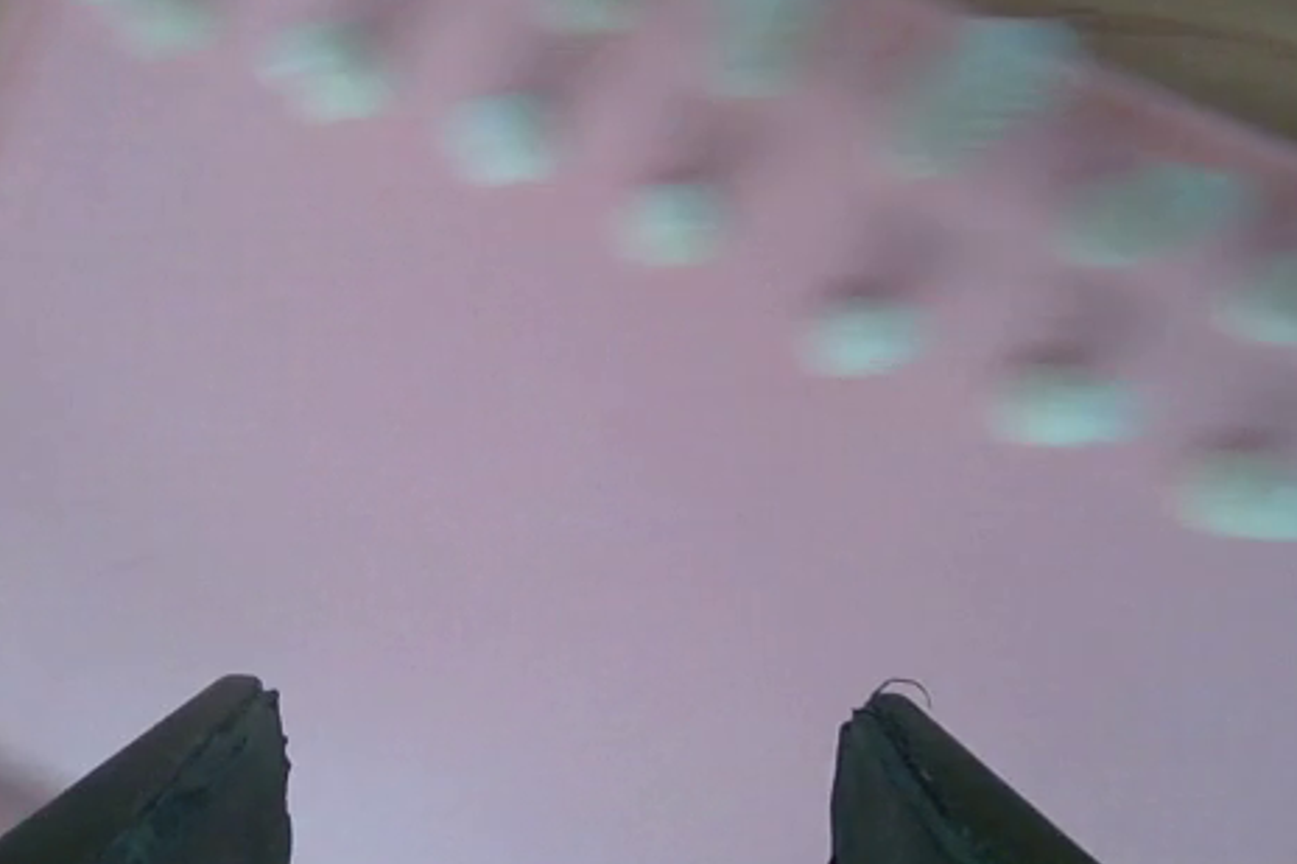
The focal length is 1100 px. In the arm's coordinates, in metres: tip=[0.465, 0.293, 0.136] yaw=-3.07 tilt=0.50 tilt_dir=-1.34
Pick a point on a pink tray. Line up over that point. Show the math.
Pink tray: at (205, 390)
Where the gripper would land: (625, 562)
Offset right in the image ~ -0.084 m
Offset up in the image ~ 0.032 m
Image right, in the arm's axes = (cos(yaw), sin(yaw)) = (cos(-3.07), sin(-3.07)) = (-0.997, -0.072)
Image up, in the arm's axes = (-sin(yaw), cos(yaw)) = (0.072, -0.997)
Move = offset right * image right + offset up * image up = -0.084 * (-0.997, -0.072) + 0.032 * (0.072, -0.997) = (0.086, -0.026) m
Target = tip + move = (0.465, 0.293) + (0.086, -0.026) = (0.551, 0.267) m
Distance to move = sqrt(0.086**2 + (-0.026)**2) = 0.090 m
Already lined up (within 0.02 m)? 0.090 >= 0.02, so no
